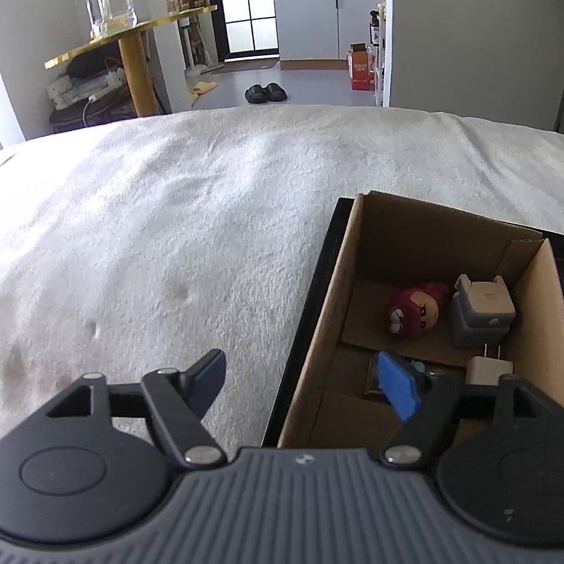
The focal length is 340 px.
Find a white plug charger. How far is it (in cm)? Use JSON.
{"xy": [489, 369], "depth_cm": 21.7}
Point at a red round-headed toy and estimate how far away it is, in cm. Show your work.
Position in the image: (415, 312)
Edges: (413, 286), (425, 329)
Span in pixels = sqrt((425 - 413)**2 + (329 - 286)**2) = 45 px
Physical span ~ 3.5 cm
Distance from the camera = focal length * physical span / span in pixels = 340 * 3.5 / 45 = 26.4 cm
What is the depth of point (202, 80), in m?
2.479
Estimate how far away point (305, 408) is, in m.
0.161
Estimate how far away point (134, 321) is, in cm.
30.4
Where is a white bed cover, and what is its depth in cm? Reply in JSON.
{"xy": [170, 221], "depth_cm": 41.1}
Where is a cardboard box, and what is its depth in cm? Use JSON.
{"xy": [331, 289], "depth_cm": 18.9}
